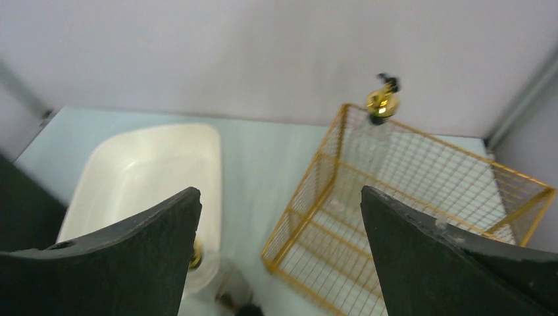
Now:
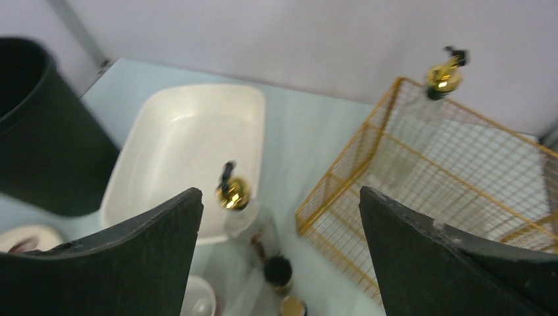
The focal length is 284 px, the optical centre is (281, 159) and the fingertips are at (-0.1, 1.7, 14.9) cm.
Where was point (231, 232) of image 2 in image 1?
[193, 290]
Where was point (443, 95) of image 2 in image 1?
[384, 119]
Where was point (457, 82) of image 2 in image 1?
[395, 107]
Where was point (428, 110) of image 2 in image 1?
[375, 133]
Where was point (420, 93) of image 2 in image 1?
[366, 118]
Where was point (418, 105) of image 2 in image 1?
[365, 128]
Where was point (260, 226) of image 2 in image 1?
[223, 277]
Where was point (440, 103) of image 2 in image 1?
[384, 126]
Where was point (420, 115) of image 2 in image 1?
[369, 138]
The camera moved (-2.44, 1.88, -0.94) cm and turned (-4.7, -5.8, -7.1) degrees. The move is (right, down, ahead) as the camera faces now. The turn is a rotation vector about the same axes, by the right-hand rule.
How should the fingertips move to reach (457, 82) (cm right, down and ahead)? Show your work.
In image 1: (395, 107)
Lens distortion: small, but the parallax is too slight for a reliable depth
Estimated depth ≈ 30.0 cm
Right of the camera ≈ 18.9 cm
Down from the camera ≈ -8.2 cm
Offset = (right, down, depth) − fingertips = (18.9, -8.2, 30.0) − (-0.1, 1.7, 14.9) = (19.0, -9.9, 15.1) cm
Between the fingers? no
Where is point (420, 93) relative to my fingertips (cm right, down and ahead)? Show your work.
In image 1: (366, 118)
Lens distortion: small, but the parallax is too slight for a reliable depth
Estimated depth ≈ 33.0 cm
Right of the camera ≈ 16.3 cm
Down from the camera ≈ -7.7 cm
Offset = (right, down, depth) − fingertips = (16.3, -7.7, 33.0) − (-0.1, 1.7, 14.9) = (16.4, -9.4, 18.1) cm
Between the fingers? no
